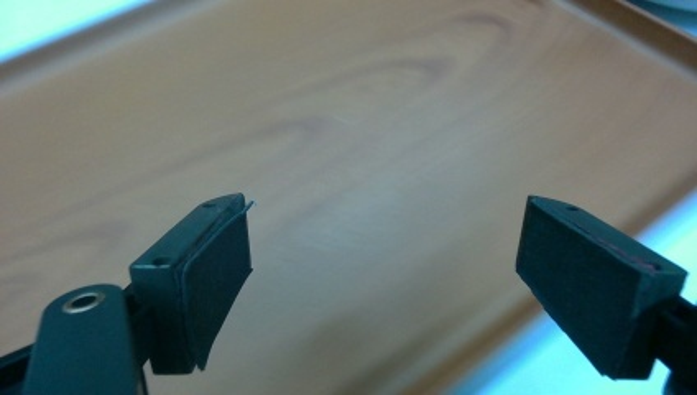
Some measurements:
<question>So which is further, the surface at <558, 30> or the surface at <480, 359>? Reply in plain English.</question>
<answer>In this photo, of the surface at <558, 30> and the surface at <480, 359>, the more distant one is the surface at <558, 30>.</answer>
<question>Is the surface at <392, 20> nearer the camera than the surface at <301, 122>, or is it the reverse? Reply in plain English.</question>
<answer>Of the two, the surface at <392, 20> and the surface at <301, 122>, the one nearest the camera is the surface at <301, 122>.</answer>
<question>please estimate depth for the surface at <569, 71>
Reply in plain English.</question>
<answer>The z-distance from the camera to the surface at <569, 71> is 7.0 inches.</answer>
<question>What's the distance to the surface at <482, 51> from the camera position? Reply in plain English.</question>
<answer>The picture puts the surface at <482, 51> at a depth of 7.5 inches.</answer>
<question>dist the surface at <569, 71> to the surface at <482, 51>? Reply in plain English.</question>
<answer>The surface at <569, 71> and the surface at <482, 51> are 1.7 inches apart.</answer>
